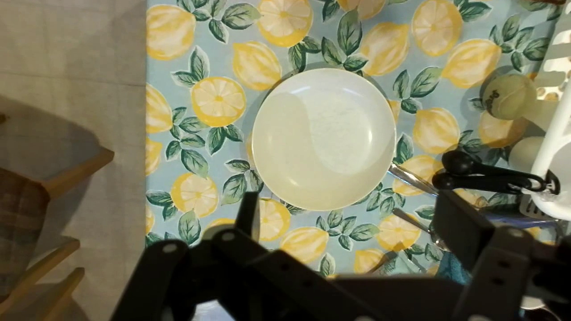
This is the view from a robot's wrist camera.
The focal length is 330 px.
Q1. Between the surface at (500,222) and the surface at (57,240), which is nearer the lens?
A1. surface at (500,222)

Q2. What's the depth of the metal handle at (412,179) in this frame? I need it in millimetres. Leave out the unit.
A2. 539

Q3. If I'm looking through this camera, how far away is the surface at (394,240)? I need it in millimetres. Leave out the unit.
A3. 575

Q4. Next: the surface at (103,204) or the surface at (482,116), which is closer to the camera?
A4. surface at (482,116)

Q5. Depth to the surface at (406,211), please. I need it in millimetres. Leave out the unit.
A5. 560

